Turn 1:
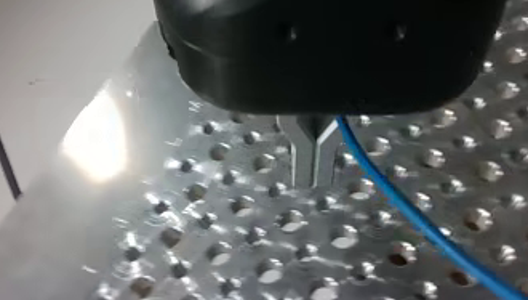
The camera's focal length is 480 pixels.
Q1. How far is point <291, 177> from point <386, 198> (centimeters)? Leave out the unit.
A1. 3.6

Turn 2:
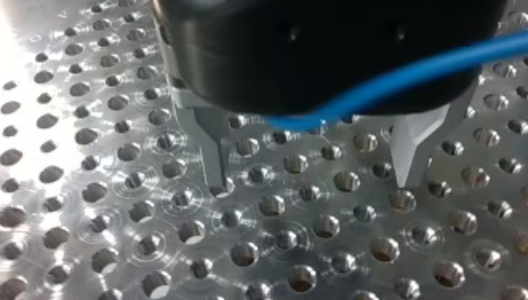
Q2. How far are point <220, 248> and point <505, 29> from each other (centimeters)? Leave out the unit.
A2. 16.3

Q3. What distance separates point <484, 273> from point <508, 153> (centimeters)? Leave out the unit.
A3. 5.1

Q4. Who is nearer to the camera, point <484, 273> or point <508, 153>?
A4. point <484, 273>

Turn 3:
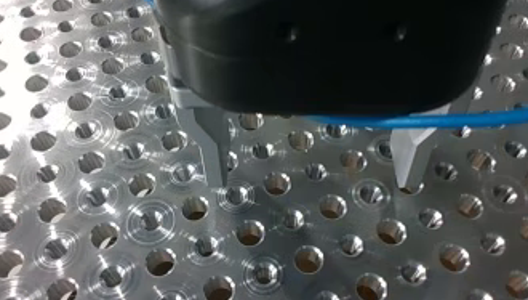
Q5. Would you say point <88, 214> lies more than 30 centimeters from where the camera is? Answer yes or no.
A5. no

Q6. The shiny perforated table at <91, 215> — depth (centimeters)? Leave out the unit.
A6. 15.7

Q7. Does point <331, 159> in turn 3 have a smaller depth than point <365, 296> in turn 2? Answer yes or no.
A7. no

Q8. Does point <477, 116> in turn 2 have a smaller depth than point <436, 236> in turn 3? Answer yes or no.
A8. no

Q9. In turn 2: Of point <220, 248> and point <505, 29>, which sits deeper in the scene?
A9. point <505, 29>

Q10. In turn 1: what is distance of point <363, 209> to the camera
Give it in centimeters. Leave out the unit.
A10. 17.5

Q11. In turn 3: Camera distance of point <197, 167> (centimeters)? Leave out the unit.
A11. 16.8

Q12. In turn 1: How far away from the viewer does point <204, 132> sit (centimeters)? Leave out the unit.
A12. 20.9

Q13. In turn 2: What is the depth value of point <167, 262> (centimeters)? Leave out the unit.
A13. 15.8

